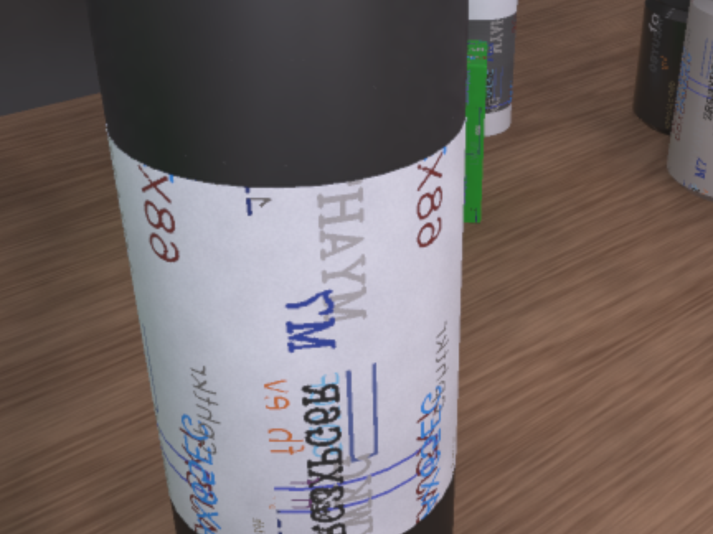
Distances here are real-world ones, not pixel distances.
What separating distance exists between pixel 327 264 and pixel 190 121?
0.044 metres

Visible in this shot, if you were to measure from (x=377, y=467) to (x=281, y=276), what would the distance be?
67 millimetres

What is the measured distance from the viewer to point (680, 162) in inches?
21.30

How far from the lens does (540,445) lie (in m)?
0.376

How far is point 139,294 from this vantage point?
264 mm

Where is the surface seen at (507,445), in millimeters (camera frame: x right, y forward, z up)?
(57, 377, -68)

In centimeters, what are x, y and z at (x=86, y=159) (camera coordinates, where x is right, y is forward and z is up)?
(-15.0, 59.8, 6.1)

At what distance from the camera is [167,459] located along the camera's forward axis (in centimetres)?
29.2

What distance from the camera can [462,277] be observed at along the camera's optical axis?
479 millimetres

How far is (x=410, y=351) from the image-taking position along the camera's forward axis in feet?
0.845

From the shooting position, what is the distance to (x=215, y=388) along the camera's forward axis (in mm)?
256

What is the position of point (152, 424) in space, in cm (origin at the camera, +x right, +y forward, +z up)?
(-7.6, 39.7, -6.0)

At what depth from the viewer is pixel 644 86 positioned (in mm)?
612

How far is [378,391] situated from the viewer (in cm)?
25.7
